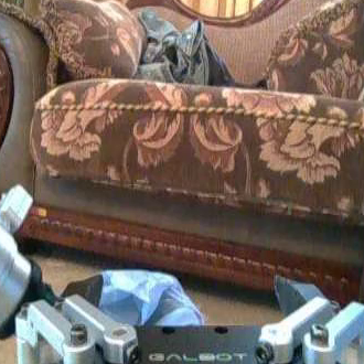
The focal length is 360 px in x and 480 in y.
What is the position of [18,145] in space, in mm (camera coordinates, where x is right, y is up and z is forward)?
(-515, 87, 1105)

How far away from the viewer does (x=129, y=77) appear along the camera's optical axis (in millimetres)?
1243

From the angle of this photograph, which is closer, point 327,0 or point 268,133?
point 268,133

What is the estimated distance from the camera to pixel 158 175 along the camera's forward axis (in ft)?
3.088

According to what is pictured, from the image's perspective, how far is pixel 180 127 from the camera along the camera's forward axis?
3.036 feet

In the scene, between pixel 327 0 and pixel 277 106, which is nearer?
pixel 277 106

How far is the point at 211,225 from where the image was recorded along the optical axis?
1012 millimetres

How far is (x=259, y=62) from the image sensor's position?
1684 millimetres

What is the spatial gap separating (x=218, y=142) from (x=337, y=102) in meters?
0.301

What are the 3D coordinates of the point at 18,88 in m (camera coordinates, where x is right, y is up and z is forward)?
(-0.506, 0.215, 1.082)

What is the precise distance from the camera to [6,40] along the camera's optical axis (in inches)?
41.96

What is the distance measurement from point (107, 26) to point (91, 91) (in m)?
0.266

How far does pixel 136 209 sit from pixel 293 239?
0.439 meters

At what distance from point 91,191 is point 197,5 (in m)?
1.578

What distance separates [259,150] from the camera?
0.882m

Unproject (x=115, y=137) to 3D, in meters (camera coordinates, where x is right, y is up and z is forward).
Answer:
(-0.181, 0.090, 0.962)

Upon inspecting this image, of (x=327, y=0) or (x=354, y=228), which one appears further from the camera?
(x=327, y=0)

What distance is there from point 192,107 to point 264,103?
0.180 meters

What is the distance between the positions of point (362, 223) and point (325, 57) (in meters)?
0.724

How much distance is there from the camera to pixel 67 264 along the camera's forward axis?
3.865ft

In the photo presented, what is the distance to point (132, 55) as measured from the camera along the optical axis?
127.8cm
